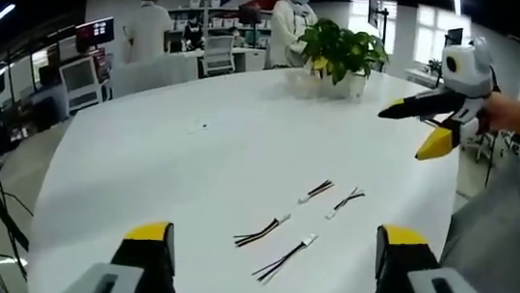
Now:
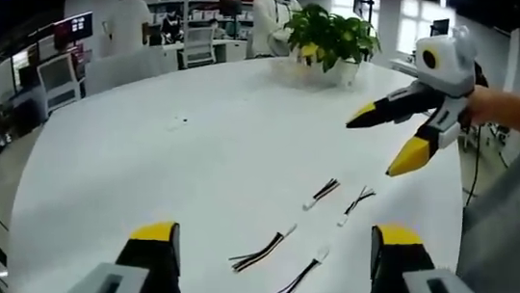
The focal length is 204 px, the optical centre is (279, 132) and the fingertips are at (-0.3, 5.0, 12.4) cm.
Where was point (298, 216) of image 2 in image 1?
[293, 208]
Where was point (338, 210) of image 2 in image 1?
[328, 206]
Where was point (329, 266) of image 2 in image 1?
[316, 249]
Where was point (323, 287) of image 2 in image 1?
[309, 264]
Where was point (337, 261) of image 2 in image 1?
[323, 245]
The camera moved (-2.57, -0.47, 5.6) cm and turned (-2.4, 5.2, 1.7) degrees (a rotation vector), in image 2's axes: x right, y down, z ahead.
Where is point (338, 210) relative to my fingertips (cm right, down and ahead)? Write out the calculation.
Same point in image 1: (328, 206)
Lens distortion: small
With the camera's turn undone = (328, 206) rotated by (2.4, -5.2, -1.7) degrees = (310, 194)
Parallax in x = 310 - 338 = -28 px
Pixels from centre = 310 - 279 = 31 px
Depth = (focal length * move right - pixels from centre * move ahead) / parallax = (204 * (-2.57) - 31 * 5.6) / (-28) = (-524.28 - 173.6) / (-28) = -697.88 / (-28) = 24.9 cm
Right of the camera ~ 7.8 cm
Down from the camera ~ 10.4 cm
From the fingertips = (right, down, depth) - fingertips = (7.8, 10.4, 24.9) - (-0.3, 5.0, 12.4) = (8.1, 5.4, 12.5) cm
Between the fingers? no
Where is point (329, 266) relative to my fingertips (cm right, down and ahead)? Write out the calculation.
Same point in image 1: (316, 249)
Lens distortion: too large to triangulate
Estimated depth ~ 17.9 cm
Right of the camera ~ 5.4 cm
Down from the camera ~ 14.3 cm
From the fingertips = (right, down, depth) - fingertips = (5.4, 14.3, 17.9) - (-0.3, 5.0, 12.4) = (5.7, 9.3, 5.5) cm
Between the fingers? no
